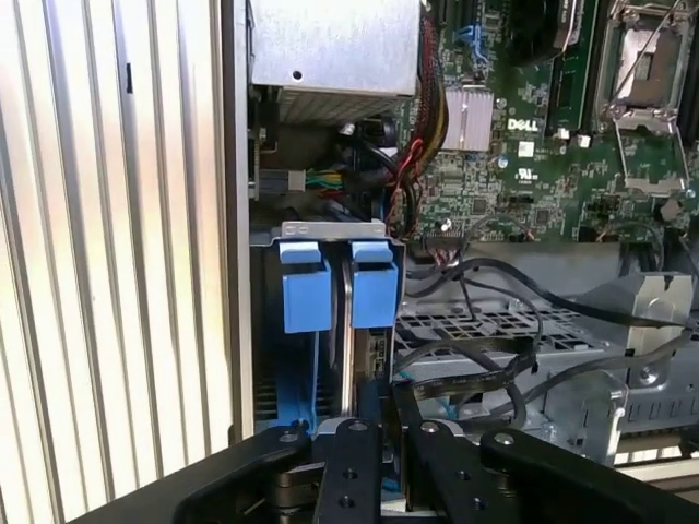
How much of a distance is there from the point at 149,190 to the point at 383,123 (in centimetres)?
17.3

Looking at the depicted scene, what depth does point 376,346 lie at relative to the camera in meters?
0.20

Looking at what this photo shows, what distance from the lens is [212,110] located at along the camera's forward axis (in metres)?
0.31

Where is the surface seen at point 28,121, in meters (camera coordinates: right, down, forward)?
(-0.211, -0.096, 0.281)

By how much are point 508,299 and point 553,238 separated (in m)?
0.07

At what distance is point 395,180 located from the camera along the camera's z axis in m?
0.25

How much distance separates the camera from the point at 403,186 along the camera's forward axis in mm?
250

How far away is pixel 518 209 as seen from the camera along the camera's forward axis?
0.35 meters

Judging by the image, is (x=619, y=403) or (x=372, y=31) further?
(x=619, y=403)

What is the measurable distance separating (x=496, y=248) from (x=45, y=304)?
1.153 feet

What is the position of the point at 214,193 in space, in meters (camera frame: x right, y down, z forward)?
(-0.100, -0.055, 0.321)

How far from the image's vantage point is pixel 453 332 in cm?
32.5

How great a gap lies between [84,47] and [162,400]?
25.6 cm

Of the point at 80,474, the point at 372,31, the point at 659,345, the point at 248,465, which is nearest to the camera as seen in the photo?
the point at 248,465

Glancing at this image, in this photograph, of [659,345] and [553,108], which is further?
[553,108]

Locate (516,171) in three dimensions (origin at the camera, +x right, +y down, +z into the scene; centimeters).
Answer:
(13.4, -7.7, 34.6)

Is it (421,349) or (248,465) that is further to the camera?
(421,349)

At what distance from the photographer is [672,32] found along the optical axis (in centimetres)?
34.5

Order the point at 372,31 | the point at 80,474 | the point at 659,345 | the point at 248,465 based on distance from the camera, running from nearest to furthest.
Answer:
the point at 248,465 < the point at 372,31 < the point at 659,345 < the point at 80,474

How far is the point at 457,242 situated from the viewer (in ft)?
1.14

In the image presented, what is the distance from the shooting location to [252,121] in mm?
179

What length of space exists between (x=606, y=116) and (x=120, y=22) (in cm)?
36.8

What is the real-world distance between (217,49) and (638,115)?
0.33 meters
